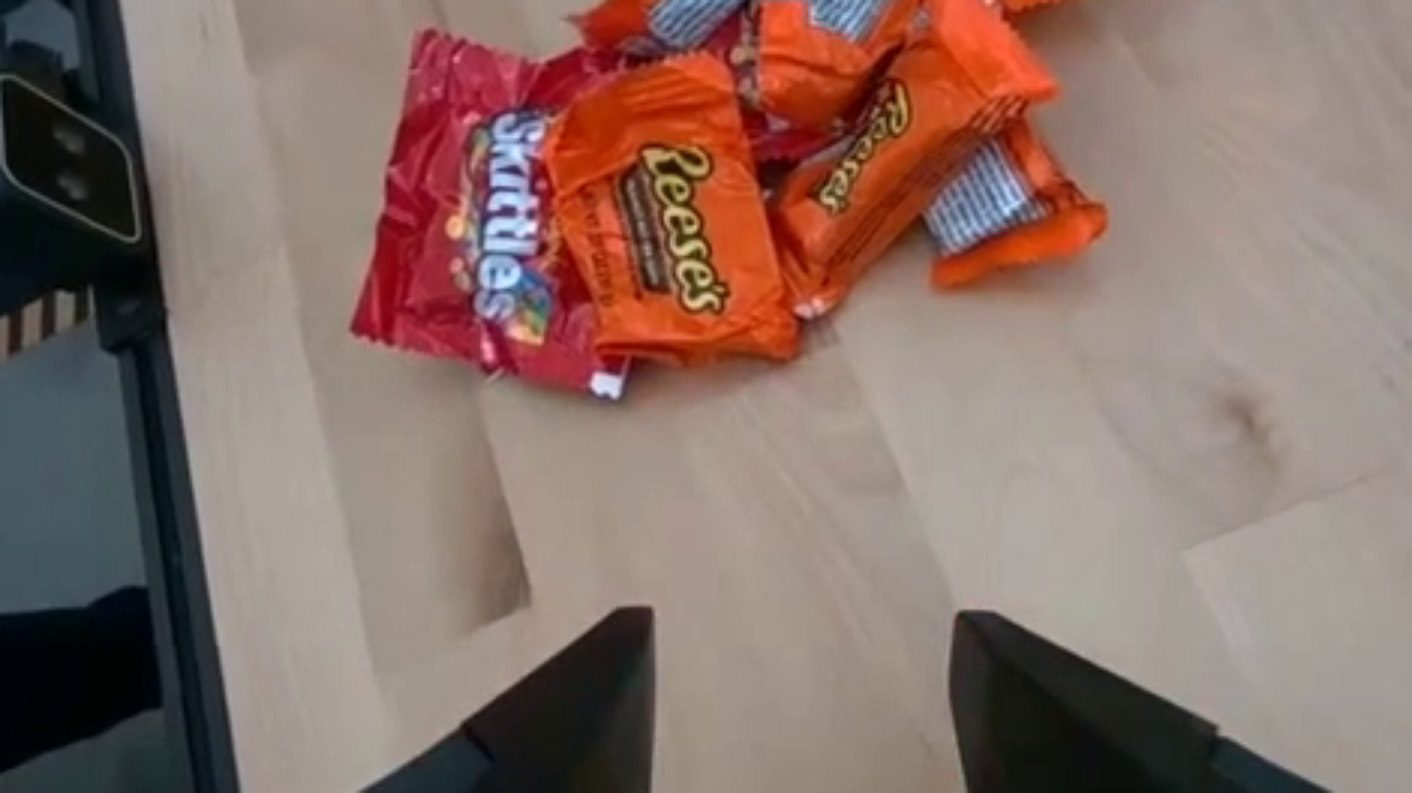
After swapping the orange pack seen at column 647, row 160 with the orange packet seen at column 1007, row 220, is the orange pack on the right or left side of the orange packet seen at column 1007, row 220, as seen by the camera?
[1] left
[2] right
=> 2
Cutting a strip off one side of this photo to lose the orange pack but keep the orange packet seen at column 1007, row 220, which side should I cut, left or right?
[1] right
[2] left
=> 2
